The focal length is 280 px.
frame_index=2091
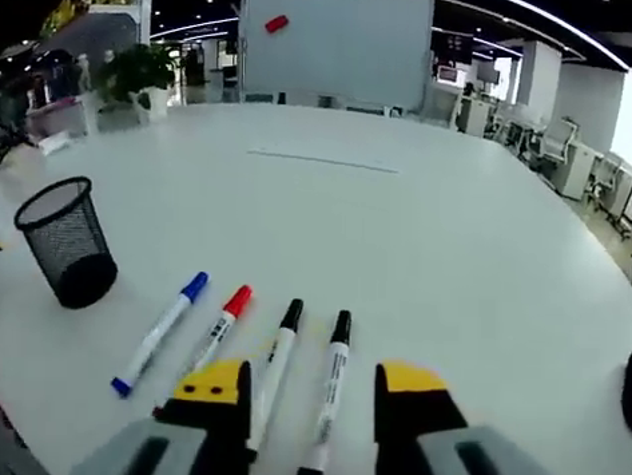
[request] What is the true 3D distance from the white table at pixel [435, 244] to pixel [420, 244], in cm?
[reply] approximately 2.2 centimetres
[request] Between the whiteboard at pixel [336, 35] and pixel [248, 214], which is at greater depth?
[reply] the whiteboard at pixel [336, 35]
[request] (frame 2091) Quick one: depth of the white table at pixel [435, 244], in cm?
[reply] approximately 30.9 centimetres
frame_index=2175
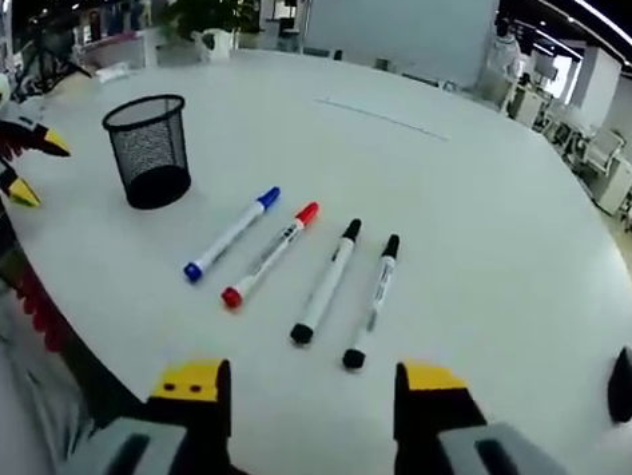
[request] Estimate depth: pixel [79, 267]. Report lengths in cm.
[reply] approximately 19.2 centimetres
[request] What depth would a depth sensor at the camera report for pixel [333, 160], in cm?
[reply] approximately 36.1 centimetres
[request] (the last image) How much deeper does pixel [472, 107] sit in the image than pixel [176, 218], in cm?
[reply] approximately 50.2 centimetres
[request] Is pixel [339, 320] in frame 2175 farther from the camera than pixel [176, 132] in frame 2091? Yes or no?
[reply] no
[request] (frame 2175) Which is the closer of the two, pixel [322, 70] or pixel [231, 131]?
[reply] pixel [231, 131]
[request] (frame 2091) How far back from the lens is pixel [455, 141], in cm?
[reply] approximately 75.1 centimetres
